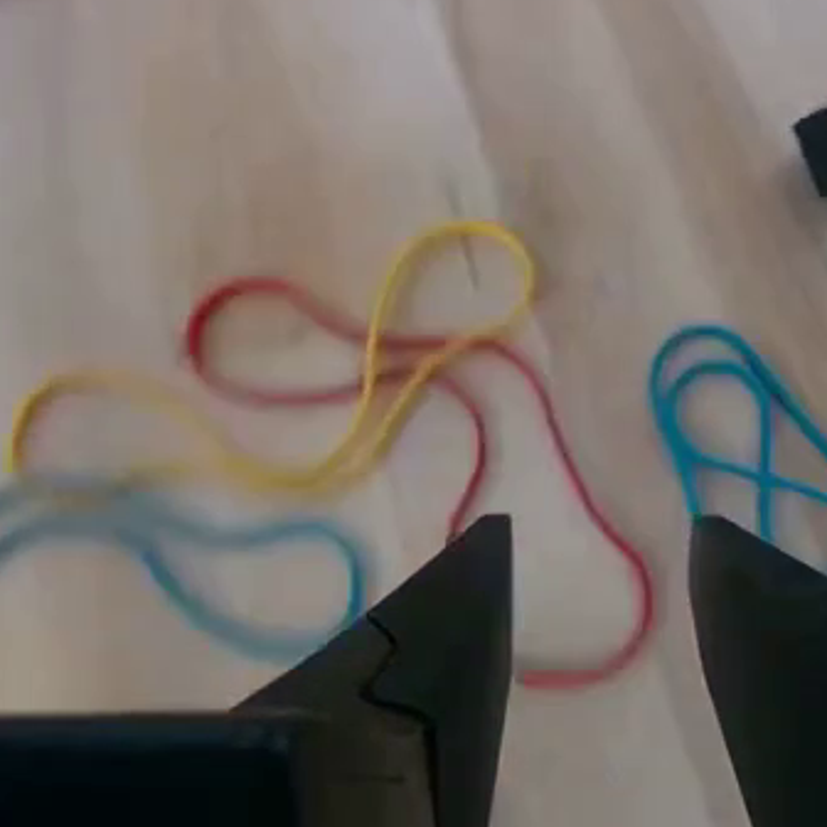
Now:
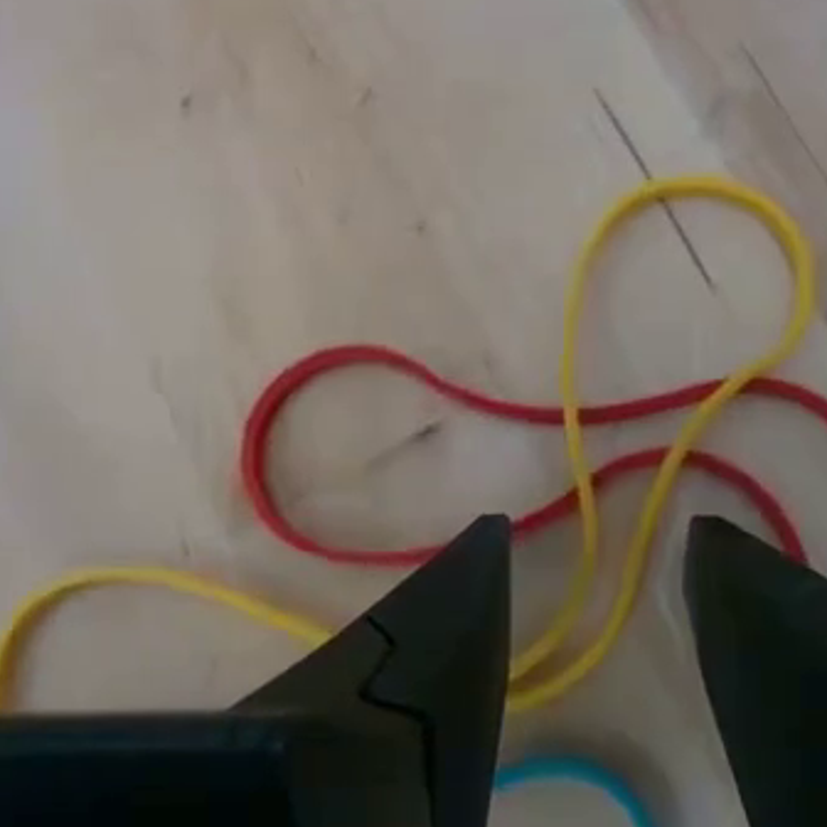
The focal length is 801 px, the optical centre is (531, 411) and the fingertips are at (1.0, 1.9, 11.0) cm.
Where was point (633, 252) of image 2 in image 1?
[436, 257]
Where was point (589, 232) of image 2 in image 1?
[413, 241]
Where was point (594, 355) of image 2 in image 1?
[397, 309]
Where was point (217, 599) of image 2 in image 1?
[158, 402]
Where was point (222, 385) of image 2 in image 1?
[190, 287]
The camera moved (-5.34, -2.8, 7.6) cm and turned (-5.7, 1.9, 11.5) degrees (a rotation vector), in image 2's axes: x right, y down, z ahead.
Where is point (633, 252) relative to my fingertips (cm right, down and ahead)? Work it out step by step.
Same point in image 1: (436, 257)
Lens distortion: small
With the camera's turn undone = (436, 257) rotated by (5.7, -1.9, -11.5) degrees = (369, 198)
Disparity in x = 369 - 633 = -264 px
Pixels from centre = 369 - 531 = -162 px
Depth = (focal length * move right - pixels from centre * move ahead) / disparity = (801 * (-5.34) - (-162) * 7.6) / (-264) = (-4277.34 - (-1231.2)) / (-264) = -3046.14 / (-264) = 11.5 cm
Right of the camera = (x - centre x) * depth / focal length = (633 - 531) * 11.5 / 801 = 1.5 cm
Down from the camera = (y - centre y) * depth / focal length = (252 - 411) * 11.5 / 801 = -2.3 cm
From the fingertips = (right, down, depth) - fingertips = (1.5, -2.3, 11.5) - (1.0, 1.9, 11.0) = (0.5, -4.2, 0.5) cm
Would closing now pinch that exact spot? no
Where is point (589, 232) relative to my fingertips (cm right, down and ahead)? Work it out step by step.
Same point in image 1: (413, 241)
Lens distortion: small
With the camera's turn undone = (413, 241) rotated by (5.7, -1.9, -11.5) degrees = (342, 186)
Disparity in x = 342 - 589 = -247 px
Pixels from centre = 342 - 531 = -189 px
Depth = (focal length * move right - pixels from centre * move ahead) / disparity = (801 * (-5.34) - (-189) * 7.6) / (-247) = (-4277.34 - (-1436.4)) / (-247) = -2840.94 / (-247) = 11.5 cm
Right of the camera = (x - centre x) * depth / focal length = (589 - 531) * 11.5 / 801 = 0.8 cm
Down from the camera = (y - centre y) * depth / focal length = (232 - 411) * 11.5 / 801 = -2.6 cm
From the fingertips = (right, down, depth) - fingertips = (0.8, -2.6, 11.5) - (1.0, 1.9, 11.0) = (-0.2, -4.5, 0.5) cm
Would closing now pinch that exact spot? no
